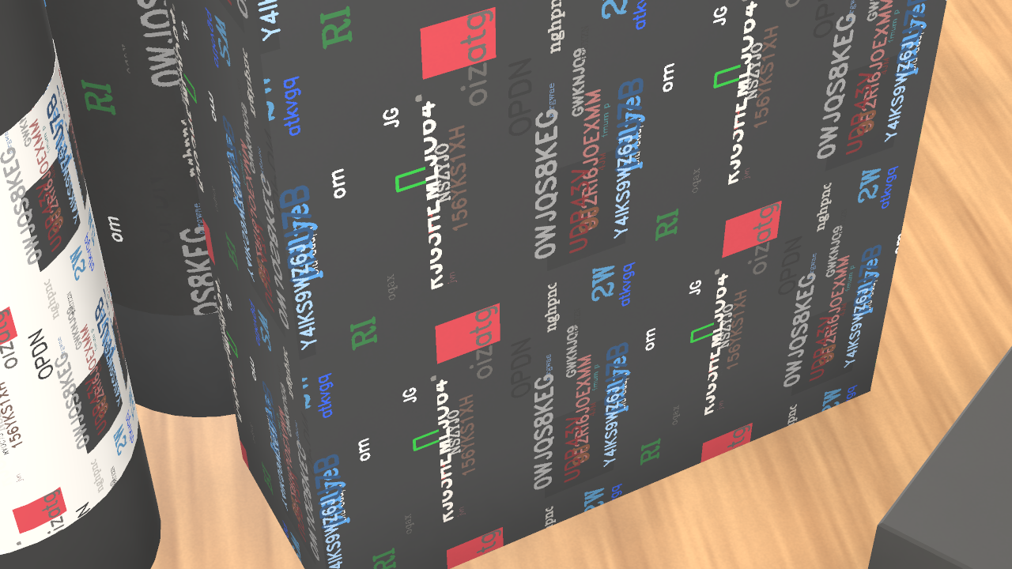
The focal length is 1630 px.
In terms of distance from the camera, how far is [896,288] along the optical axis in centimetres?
51.3

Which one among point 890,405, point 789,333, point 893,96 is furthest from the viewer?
point 890,405

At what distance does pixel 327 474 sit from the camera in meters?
0.384

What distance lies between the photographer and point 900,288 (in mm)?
513

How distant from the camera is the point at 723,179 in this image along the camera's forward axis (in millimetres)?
390

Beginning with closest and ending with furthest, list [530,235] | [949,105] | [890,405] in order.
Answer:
[530,235], [890,405], [949,105]

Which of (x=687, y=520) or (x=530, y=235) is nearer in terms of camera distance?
(x=530, y=235)

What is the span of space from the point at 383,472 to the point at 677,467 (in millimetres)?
98

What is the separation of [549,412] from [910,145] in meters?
0.115

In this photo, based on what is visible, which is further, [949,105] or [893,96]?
[949,105]

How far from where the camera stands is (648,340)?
1.354 feet

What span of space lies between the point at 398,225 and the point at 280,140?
39 millimetres

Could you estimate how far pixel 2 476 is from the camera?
370 millimetres

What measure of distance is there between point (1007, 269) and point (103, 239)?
11.03 inches

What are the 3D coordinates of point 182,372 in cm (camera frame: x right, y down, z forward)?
(-9.2, 2.5, 46.1)

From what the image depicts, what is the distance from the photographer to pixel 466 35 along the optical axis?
0.326 meters

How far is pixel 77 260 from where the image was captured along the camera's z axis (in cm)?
36.0

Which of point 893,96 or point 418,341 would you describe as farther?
point 893,96

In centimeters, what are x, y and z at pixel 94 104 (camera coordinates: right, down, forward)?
(-10.2, -4.4, 40.3)

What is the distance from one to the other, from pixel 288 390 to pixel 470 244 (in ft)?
0.183

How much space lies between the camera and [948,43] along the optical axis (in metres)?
0.617

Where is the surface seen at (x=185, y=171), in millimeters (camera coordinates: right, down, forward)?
(-81, -29, 415)

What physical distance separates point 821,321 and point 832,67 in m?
0.086
